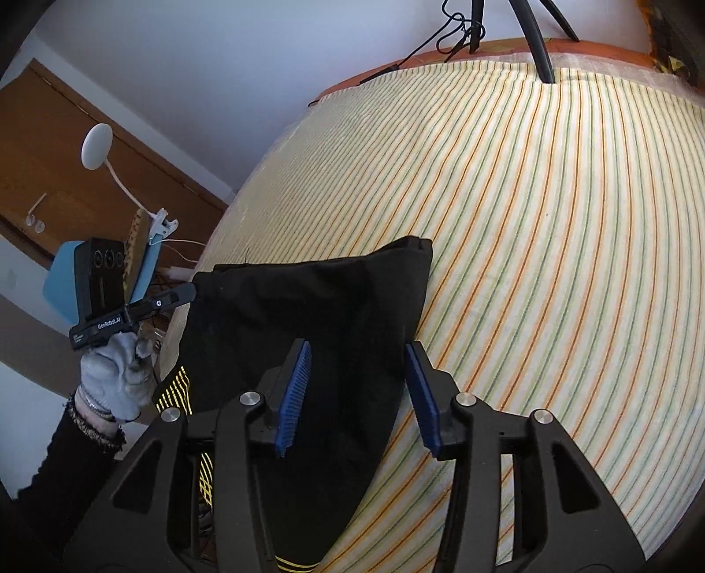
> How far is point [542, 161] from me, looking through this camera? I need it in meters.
0.127 metres
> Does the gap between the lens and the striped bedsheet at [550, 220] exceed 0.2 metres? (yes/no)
no
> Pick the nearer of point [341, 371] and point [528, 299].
point [528, 299]
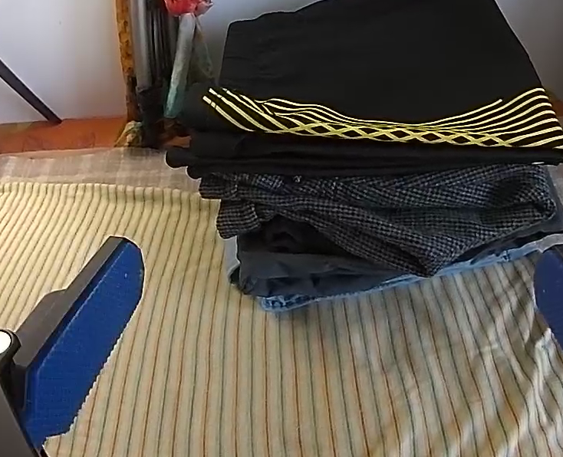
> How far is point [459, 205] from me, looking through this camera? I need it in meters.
0.278 metres
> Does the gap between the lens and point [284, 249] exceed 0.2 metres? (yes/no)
yes
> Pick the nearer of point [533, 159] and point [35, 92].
point [533, 159]
